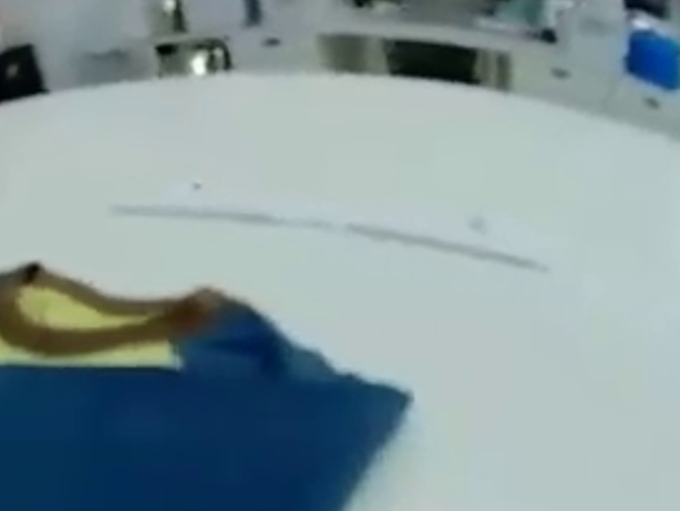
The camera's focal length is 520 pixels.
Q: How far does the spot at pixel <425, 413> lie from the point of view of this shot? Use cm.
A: The camera is 19.4 centimeters from the spot at pixel <425, 413>.
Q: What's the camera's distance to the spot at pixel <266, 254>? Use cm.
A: Somewhere near 30.3 centimeters.
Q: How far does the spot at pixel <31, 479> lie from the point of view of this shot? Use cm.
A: Estimated at 13.8 centimeters.
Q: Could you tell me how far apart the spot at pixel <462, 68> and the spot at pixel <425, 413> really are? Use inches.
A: Around 124.5 inches.
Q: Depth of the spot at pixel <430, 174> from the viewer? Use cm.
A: Roughly 43.6 centimeters from the viewpoint.
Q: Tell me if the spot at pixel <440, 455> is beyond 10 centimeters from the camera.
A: Yes.
